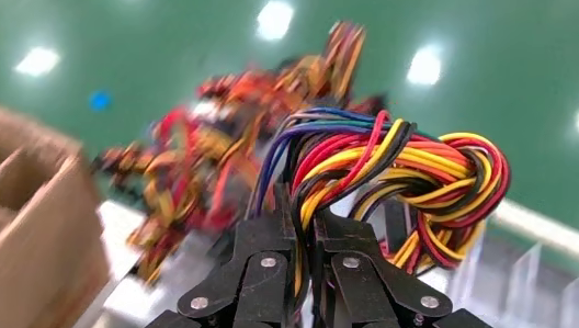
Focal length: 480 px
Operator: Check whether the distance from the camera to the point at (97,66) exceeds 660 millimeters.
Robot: Yes.
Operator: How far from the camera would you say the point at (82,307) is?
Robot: ~65.3 centimeters.
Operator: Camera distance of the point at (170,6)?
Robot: ~119.2 centimeters.
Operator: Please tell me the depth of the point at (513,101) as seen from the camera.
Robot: ~100.0 centimeters.
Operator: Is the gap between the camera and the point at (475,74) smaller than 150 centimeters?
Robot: Yes.
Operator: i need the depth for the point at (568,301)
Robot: ~67.8 centimeters.
